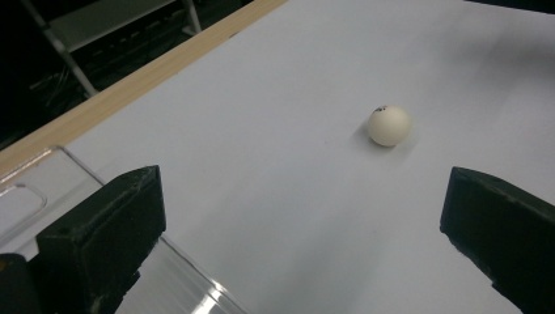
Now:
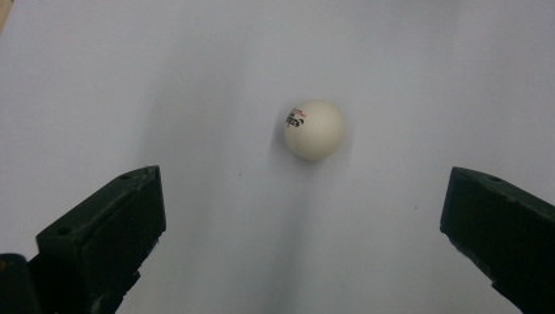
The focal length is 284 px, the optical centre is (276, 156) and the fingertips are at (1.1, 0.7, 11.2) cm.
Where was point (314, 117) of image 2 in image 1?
[391, 110]
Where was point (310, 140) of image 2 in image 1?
[385, 122]
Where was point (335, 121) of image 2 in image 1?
[405, 118]
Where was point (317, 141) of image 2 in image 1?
[389, 124]
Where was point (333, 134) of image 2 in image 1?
[402, 126]
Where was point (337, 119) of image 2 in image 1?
[406, 118]
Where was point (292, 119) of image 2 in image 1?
[377, 109]
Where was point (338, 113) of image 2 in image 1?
[408, 119]
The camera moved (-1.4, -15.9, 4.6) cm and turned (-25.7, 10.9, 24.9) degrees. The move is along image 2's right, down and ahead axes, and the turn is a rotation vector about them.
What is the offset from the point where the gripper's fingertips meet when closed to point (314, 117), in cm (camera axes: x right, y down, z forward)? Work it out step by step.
Match in image 1: (391, 110)
Lens distortion: small
Without the rotation = (391, 110) rotated by (25.7, -10.9, -24.9) degrees = (286, -76)
Disparity in y = -76 - 117 = -193 px
Pixels from centre = -76 - 156 = -232 px
Depth = (focal length × move down - pixels from centre × move ahead) / disparity = (284 × (-15.9) - (-232) × 4.6) / (-193) = (-4515.6 - (-1067.2)) / (-193) = -3448.4 / (-193) = 17.9 cm
Right of the camera = (x - centre x) × depth / focal length = (314 - 276) × 17.9 / 284 = 2.4 cm
Down from the camera = (y - centre y) × depth / focal length = (117 - 156) × 17.9 / 284 = -2.5 cm
From the fingertips = (right, down, depth) - fingertips = (2.4, -2.5, 17.9) - (1.1, 0.7, 11.2) = (1.3, -3.2, 6.7) cm
Between the fingers? no
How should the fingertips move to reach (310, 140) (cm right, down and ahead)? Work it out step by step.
Match in image 1: (385, 122)
Lens distortion: small
Without the rotation = (385, 122) rotated by (25.7, -10.9, -24.9) degrees = (285, -57)
Disparity in y = -57 - 140 = -197 px
Pixels from centre = -57 - 156 = -213 px
Depth = (focal length × move down - pixels from centre × move ahead) / disparity = (284 × (-15.9) - (-213) × 4.6) / (-197) = (-4515.6 - (-979.8)) / (-197) = -3535.8 / (-197) = 17.9 cm
Right of the camera = (x - centre x) × depth / focal length = (310 - 276) × 17.9 / 284 = 2.1 cm
Down from the camera = (y - centre y) × depth / focal length = (140 - 156) × 17.9 / 284 = -1.0 cm
From the fingertips = (right, down, depth) - fingertips = (2.1, -1.0, 17.9) - (1.1, 0.7, 11.2) = (1.0, -1.7, 6.7) cm
Between the fingers? no
